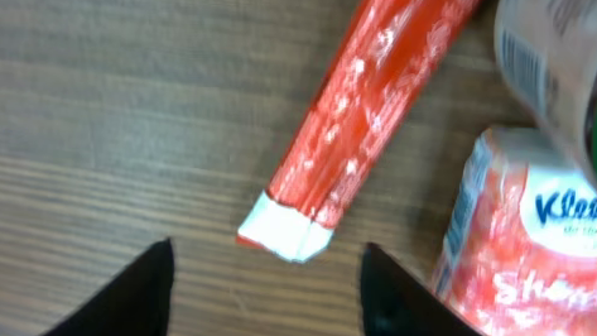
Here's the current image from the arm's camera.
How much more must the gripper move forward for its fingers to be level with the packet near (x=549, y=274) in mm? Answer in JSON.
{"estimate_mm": 14}
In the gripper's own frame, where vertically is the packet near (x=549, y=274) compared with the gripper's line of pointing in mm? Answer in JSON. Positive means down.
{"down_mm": 19}
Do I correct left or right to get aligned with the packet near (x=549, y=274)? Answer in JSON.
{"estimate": "right"}
